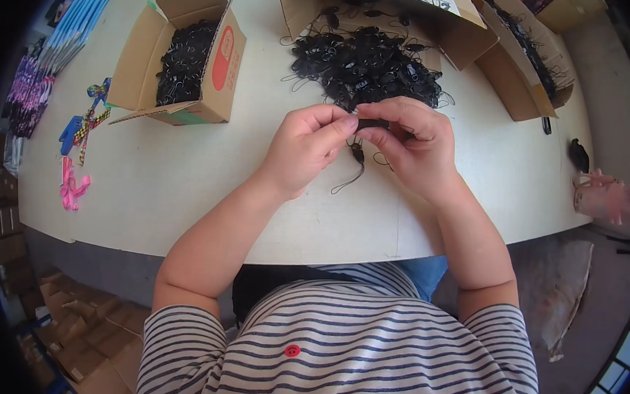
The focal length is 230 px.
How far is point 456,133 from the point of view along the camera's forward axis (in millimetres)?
271

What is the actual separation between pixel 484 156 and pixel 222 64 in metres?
0.386

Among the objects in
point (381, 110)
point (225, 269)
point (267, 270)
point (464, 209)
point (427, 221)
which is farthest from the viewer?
point (267, 270)

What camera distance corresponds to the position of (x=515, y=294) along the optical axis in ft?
0.648

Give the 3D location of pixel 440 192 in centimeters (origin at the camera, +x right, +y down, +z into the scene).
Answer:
(12.0, -0.5, 19.2)

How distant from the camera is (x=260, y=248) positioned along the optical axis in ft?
0.970

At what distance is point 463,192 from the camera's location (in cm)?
20.0

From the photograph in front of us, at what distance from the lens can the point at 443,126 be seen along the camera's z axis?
15.9 cm

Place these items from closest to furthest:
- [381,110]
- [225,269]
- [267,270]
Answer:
[381,110] → [225,269] → [267,270]

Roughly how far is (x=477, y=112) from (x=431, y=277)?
354mm

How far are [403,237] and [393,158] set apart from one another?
135mm

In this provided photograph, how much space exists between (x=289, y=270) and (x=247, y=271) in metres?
0.091

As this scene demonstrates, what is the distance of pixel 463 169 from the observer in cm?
27.2

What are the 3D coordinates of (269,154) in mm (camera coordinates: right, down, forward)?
(-43, -40, 207)

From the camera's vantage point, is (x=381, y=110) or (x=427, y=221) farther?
(x=427, y=221)

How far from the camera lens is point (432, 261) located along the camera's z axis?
0.437 meters

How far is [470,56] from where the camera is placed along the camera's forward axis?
247 millimetres

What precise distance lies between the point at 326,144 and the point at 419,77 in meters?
0.189

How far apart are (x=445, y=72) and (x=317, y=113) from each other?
229 millimetres

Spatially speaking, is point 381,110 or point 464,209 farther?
point 464,209

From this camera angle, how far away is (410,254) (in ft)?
0.930

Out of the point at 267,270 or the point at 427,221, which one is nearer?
the point at 427,221

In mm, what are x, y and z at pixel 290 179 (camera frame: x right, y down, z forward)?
(-23, -16, 203)
